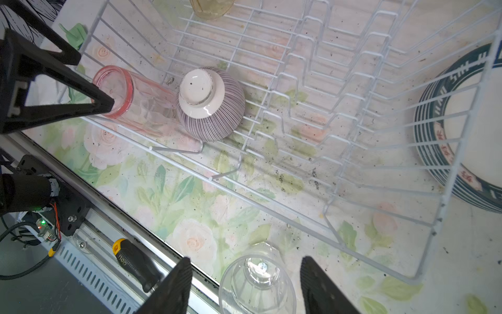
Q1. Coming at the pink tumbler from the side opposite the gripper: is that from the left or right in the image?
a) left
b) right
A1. a)

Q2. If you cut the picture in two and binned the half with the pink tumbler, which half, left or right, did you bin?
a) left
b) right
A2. a)

